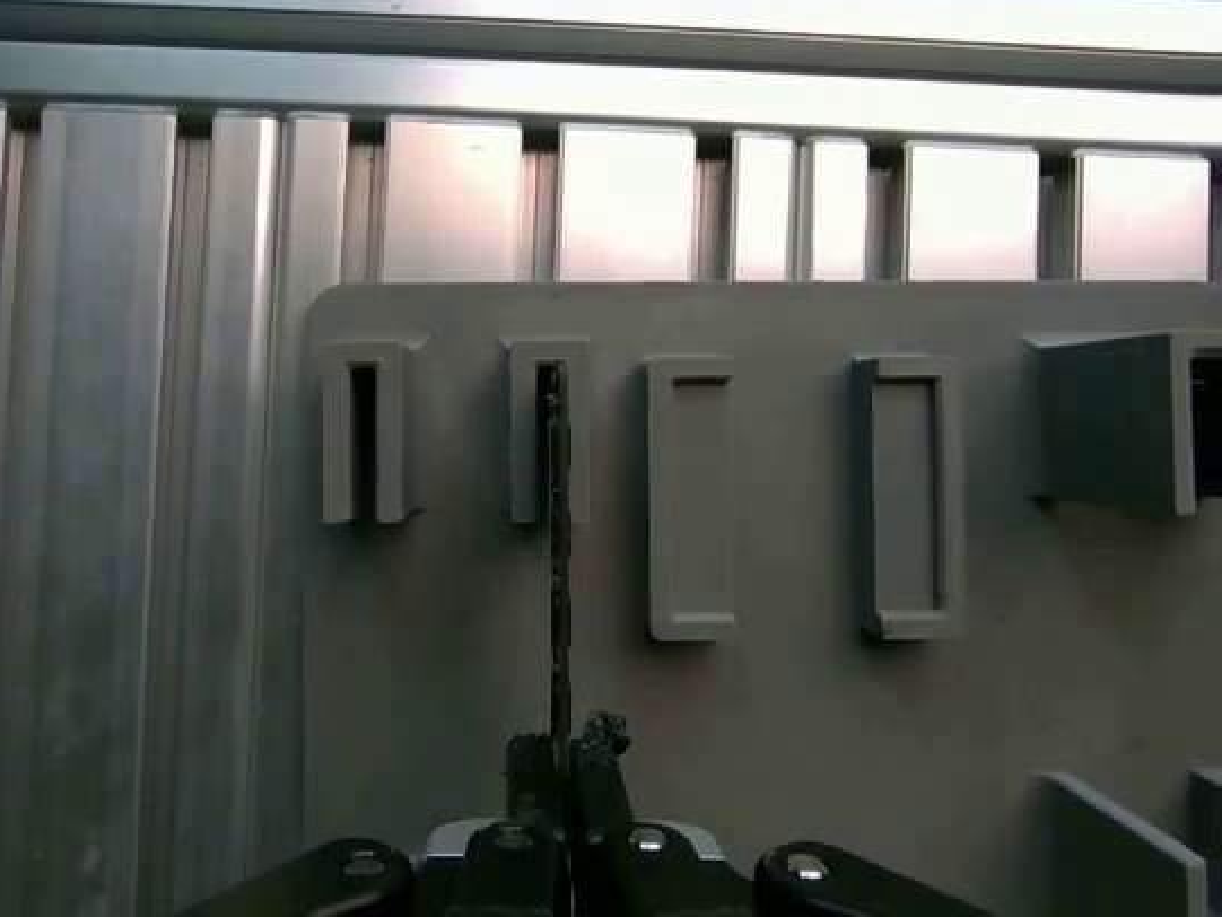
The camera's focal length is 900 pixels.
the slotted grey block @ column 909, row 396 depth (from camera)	187 millimeters
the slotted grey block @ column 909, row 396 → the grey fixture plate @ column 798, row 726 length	75 millimeters
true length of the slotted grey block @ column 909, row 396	58 millimeters
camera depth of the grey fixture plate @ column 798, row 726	194 millimeters
